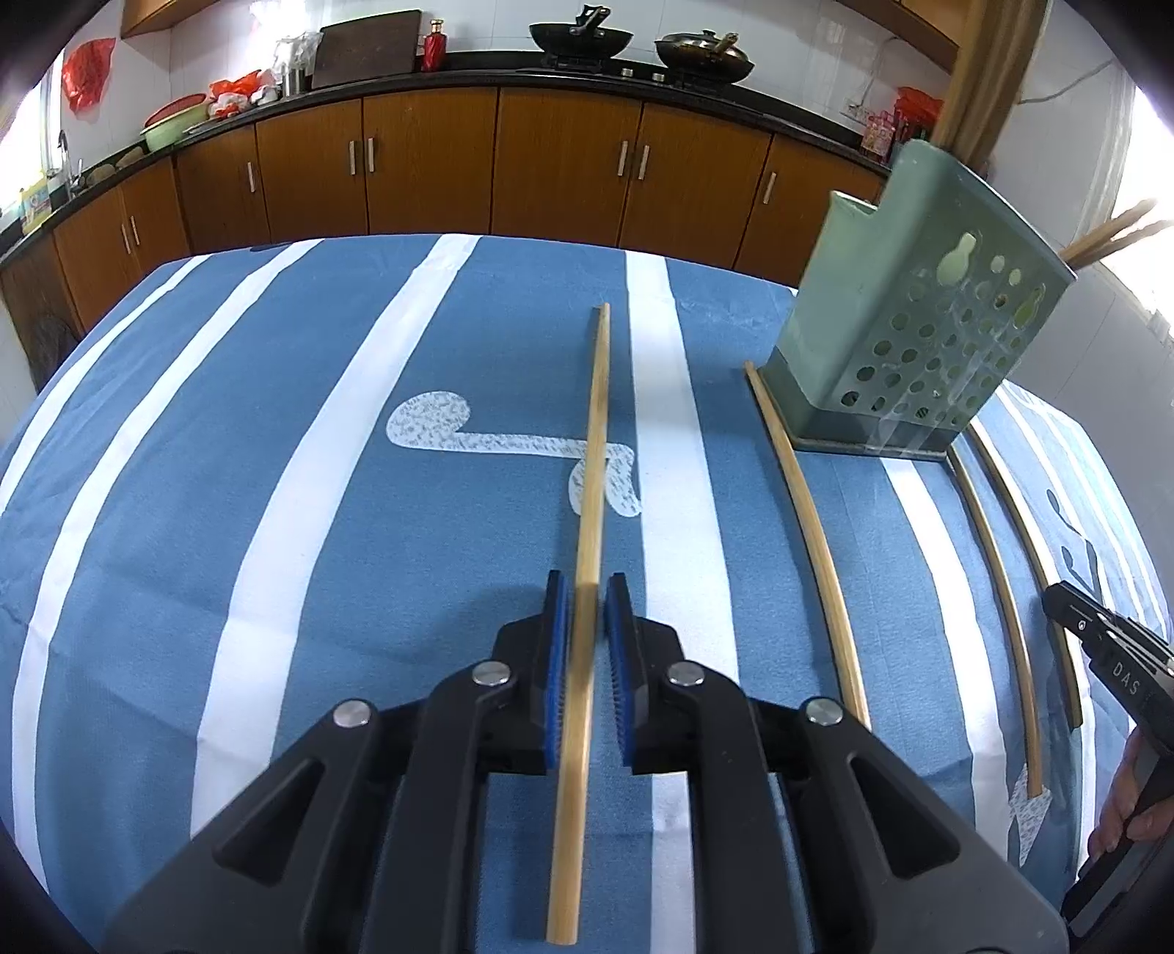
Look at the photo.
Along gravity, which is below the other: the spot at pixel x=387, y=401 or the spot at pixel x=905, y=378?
the spot at pixel x=387, y=401
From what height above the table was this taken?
12.3 cm
